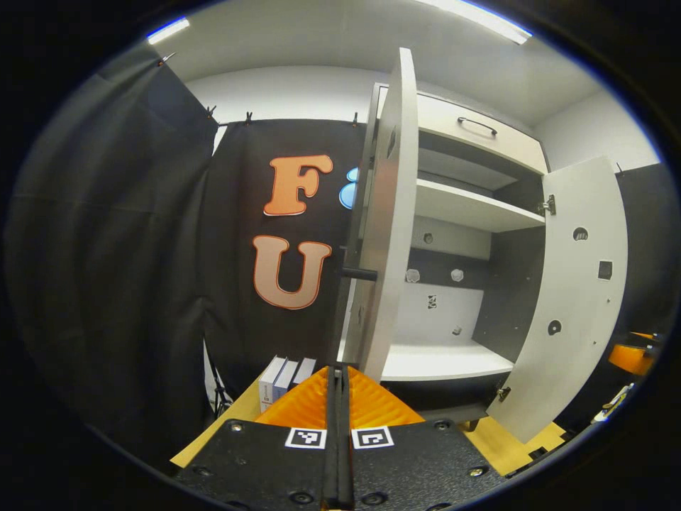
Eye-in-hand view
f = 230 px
Input: Farther one, the surface at <435, 311> or the surface at <341, 213>?
Output: surface at <341, 213>
Input: Farther one, the surface at <297, 97> or the surface at <435, 321>?
Output: surface at <297, 97>
Input: Depth reading at the surface at <232, 260>, in centimetres?
Output: 63
Input: So how far away from us is the surface at <335, 206> in this picture, in centimetres?
Output: 65
